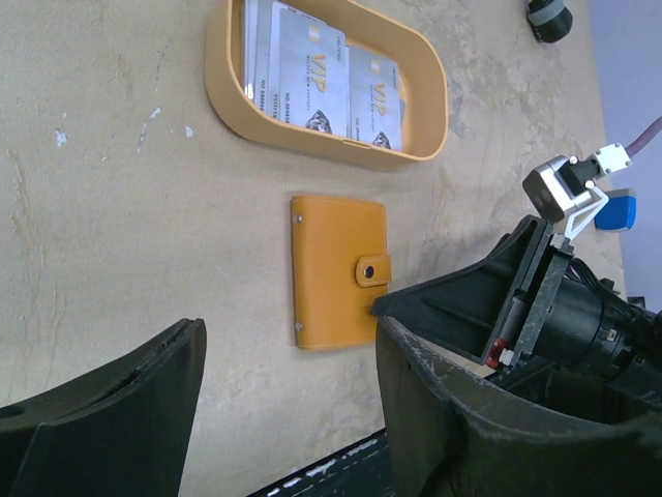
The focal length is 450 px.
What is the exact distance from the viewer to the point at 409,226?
0.384 m

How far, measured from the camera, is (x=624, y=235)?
66.1 cm

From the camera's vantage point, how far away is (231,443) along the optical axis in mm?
272

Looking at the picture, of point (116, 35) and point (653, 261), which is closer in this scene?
point (116, 35)

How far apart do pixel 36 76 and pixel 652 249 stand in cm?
73.9

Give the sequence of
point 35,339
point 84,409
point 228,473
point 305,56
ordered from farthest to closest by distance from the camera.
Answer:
point 305,56 > point 228,473 > point 35,339 > point 84,409

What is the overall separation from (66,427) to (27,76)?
0.744 ft

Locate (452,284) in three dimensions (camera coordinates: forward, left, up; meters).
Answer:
(0.298, -0.080, -0.024)

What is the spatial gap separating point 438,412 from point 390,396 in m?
0.045

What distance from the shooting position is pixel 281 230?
0.306 metres

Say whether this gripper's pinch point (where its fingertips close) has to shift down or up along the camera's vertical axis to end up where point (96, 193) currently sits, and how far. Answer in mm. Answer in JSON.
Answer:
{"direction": "up", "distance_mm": 56}

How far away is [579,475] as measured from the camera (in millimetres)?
44

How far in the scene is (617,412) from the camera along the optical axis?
1.351 ft

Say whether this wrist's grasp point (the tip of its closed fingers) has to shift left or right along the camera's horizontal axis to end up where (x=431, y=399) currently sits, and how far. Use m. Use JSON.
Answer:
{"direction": "right", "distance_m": 0.033}

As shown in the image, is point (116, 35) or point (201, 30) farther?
point (201, 30)

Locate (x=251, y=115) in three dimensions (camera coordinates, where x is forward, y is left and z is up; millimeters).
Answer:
(257, 46, 77)

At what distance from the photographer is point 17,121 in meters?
0.215

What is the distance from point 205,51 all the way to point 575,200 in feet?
0.877

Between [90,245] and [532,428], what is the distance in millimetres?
232

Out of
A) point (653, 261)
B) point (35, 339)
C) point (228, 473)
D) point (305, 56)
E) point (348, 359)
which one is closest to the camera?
point (35, 339)

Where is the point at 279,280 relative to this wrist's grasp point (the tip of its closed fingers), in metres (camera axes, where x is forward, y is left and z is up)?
(0.155, 0.021, 0.005)

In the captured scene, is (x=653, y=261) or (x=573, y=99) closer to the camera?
(x=573, y=99)

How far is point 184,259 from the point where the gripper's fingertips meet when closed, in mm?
138

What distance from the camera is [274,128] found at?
0.266m

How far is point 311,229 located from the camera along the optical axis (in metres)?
0.300

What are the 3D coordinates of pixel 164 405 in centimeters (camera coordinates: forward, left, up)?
(10.3, 3.9, -3.7)

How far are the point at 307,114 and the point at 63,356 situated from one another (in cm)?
20.2
